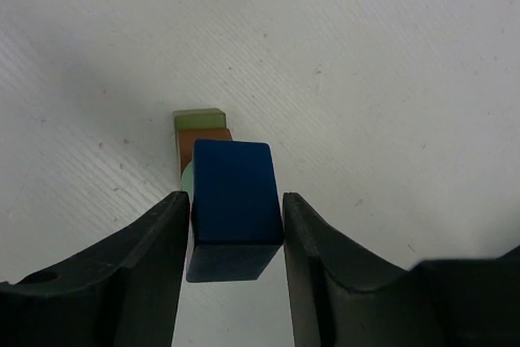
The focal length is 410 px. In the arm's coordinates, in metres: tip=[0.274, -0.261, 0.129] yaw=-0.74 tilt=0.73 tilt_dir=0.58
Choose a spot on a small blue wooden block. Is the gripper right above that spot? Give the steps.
Small blue wooden block: pixel (236, 218)
Going straight down, the gripper lands at: (230, 221)
Offset right in the picture ≈ 0.000 m
Offset up in the picture ≈ 0.004 m
Picture right, in the arm's axes = (cos(yaw), sin(yaw)) = (cos(-0.74), sin(-0.74)) = (0.738, -0.674)
Picture up, in the arm's axes = (-sin(yaw), cos(yaw)) = (0.674, 0.738)
Move = offset right × picture right + offset up × picture up = 0.000 × (0.738, -0.674) + 0.004 × (0.674, 0.738) = (0.003, 0.003) m
New position = tip + move = (0.274, -0.261) + (0.003, 0.003) = (0.277, -0.258) m
Length of the move = √(0.003² + 0.003²) = 0.004 m
Lined up (within 0.02 m)? 0.004 < 0.02, so yes
